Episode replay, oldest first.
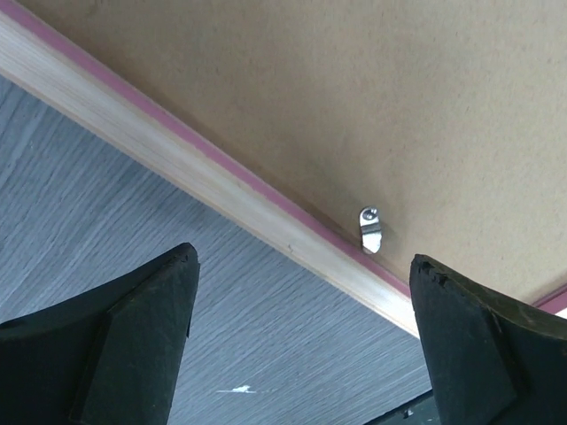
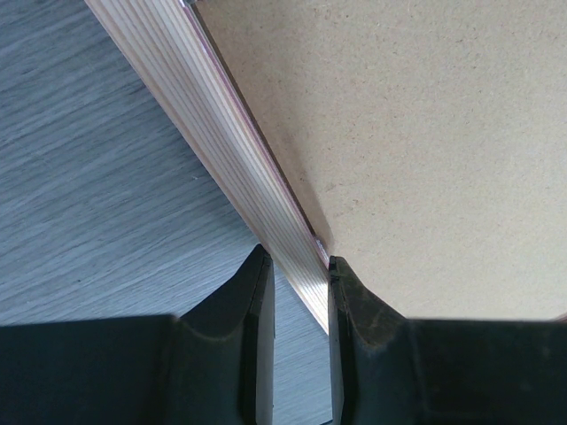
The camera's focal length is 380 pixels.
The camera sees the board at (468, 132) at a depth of fourteen centimetres.
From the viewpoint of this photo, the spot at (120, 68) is ten centimetres away.
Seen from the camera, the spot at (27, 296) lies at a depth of fifteen centimetres.
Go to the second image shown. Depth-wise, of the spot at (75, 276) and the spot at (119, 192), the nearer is the spot at (119, 192).
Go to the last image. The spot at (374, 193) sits fifteen centimetres from the camera.
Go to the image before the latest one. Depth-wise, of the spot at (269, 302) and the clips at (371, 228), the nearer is the clips at (371, 228).
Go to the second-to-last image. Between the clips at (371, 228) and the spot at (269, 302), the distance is seven centimetres.
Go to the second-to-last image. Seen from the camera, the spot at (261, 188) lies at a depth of fourteen centimetres.
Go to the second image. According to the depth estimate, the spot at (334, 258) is thirteen centimetres from the camera.
